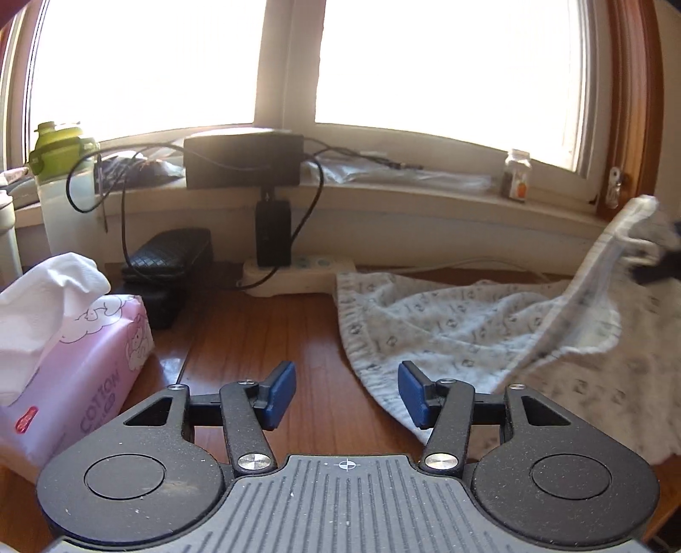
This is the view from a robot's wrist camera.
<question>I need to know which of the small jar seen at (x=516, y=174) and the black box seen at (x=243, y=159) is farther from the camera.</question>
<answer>Farther: the small jar</answer>
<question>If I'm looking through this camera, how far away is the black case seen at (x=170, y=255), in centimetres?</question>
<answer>Around 28.0 cm.</answer>
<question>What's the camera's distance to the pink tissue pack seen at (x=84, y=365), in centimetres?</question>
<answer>Somewhere near 13.6 cm.</answer>
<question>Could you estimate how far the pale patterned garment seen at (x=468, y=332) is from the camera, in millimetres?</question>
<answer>289 mm.</answer>
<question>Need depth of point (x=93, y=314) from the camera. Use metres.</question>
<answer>Roughly 0.174 m from the viewpoint.</answer>
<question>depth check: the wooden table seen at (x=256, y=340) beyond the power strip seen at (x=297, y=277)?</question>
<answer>nope</answer>
